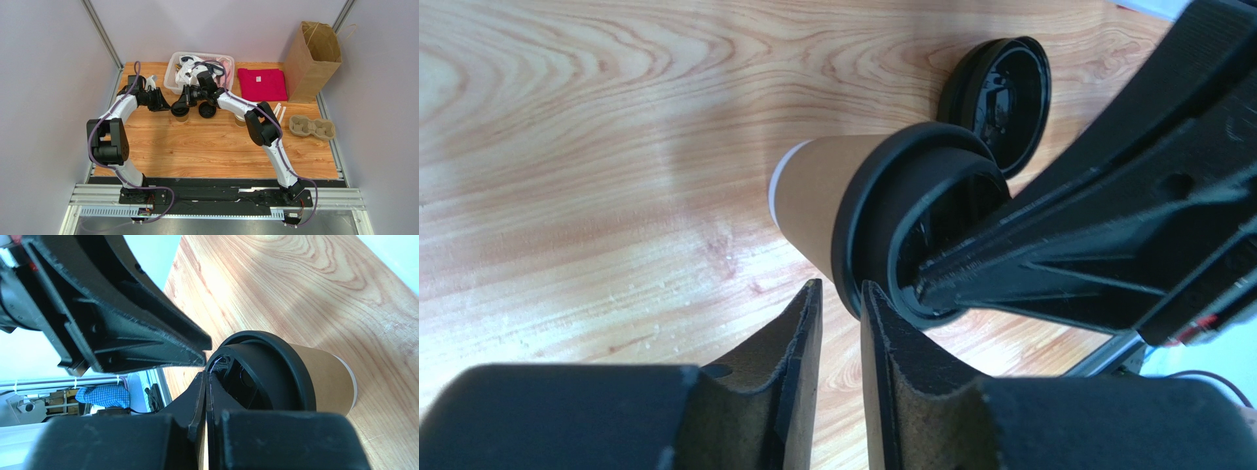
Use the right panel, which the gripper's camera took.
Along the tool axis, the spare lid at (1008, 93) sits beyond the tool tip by 18.1 centimeters.
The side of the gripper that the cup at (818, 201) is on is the left.
